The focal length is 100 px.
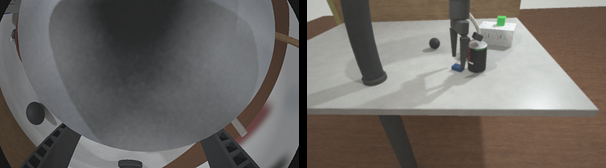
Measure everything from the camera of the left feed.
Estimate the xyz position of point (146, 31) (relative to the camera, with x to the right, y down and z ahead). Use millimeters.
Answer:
(0, -6, 10)

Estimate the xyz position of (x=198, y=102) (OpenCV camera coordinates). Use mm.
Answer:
(9, 3, 16)

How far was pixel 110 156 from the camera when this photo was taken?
0.253 meters

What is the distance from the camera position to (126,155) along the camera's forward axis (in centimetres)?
25.0

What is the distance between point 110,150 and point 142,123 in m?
0.300

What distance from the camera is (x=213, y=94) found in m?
0.016

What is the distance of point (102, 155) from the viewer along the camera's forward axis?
0.831 ft

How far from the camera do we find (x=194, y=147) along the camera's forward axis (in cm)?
197.7

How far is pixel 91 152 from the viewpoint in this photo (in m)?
0.243

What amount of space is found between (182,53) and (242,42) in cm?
1.3

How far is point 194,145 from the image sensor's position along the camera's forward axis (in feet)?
6.278

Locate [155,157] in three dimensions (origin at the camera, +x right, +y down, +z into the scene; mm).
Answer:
(21, 243, 270)

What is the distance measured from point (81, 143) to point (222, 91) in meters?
0.342

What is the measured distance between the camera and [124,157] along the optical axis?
258 millimetres

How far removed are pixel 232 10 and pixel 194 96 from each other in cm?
1.6

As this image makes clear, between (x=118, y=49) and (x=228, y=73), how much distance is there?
18 mm

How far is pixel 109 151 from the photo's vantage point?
0.774 feet
